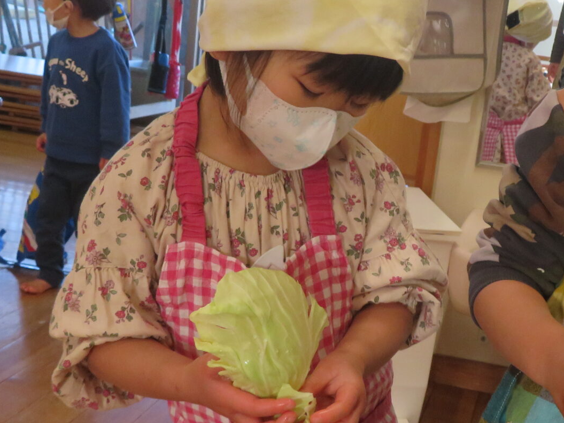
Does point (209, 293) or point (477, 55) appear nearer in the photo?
point (209, 293)

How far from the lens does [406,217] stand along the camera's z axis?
123cm

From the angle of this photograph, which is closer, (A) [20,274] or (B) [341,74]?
(B) [341,74]

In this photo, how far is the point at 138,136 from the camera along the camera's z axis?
1.16m

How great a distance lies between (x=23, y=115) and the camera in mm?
7450

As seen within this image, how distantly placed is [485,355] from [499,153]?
32.1 inches

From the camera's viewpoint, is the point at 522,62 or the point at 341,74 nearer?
the point at 341,74

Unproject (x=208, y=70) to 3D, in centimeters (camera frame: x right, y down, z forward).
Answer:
(-9, -18, 116)

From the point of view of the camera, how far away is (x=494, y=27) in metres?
2.90

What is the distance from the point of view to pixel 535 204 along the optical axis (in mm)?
947

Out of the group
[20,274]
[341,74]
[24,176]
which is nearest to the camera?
[341,74]

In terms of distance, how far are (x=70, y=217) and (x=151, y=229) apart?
10.2 feet

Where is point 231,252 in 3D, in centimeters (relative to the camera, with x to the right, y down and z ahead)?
(-7, 6, 117)

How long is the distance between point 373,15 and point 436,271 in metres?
0.38

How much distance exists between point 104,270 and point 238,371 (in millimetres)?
286

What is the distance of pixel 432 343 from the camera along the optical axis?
2864 mm

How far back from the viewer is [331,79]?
1.03 meters

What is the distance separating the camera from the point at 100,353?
41.3 inches

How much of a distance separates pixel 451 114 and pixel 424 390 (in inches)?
38.4

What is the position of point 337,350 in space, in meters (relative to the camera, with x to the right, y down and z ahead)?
(0.07, 0.17, 1.06)

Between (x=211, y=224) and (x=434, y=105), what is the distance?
6.71 ft

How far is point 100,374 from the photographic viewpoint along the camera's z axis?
3.49 feet

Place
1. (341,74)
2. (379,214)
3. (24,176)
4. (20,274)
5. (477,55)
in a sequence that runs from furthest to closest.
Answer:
(24,176)
(20,274)
(477,55)
(379,214)
(341,74)
